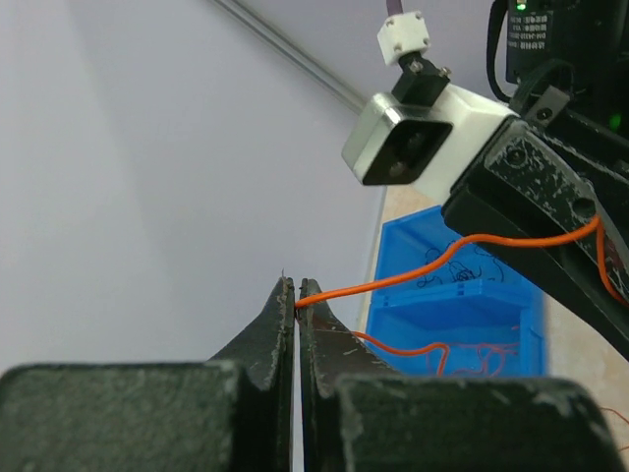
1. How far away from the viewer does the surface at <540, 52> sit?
approximately 23.1cm
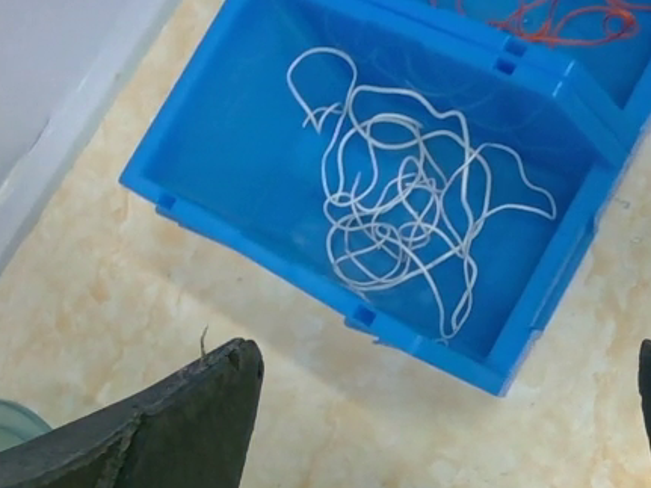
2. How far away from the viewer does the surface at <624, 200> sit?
approximately 38.3cm
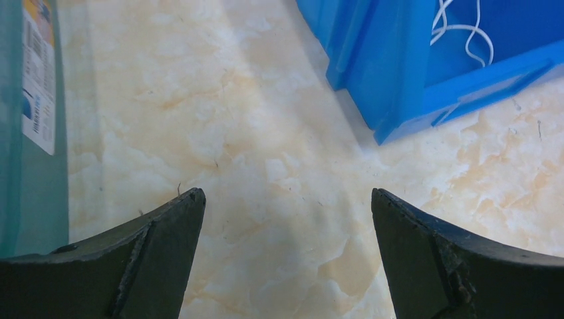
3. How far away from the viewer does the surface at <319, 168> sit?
approximately 19.9cm
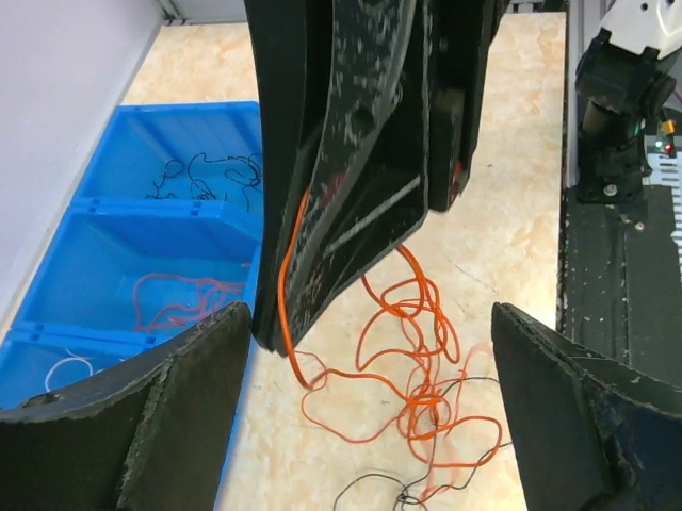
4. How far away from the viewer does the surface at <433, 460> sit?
approximately 44.6cm
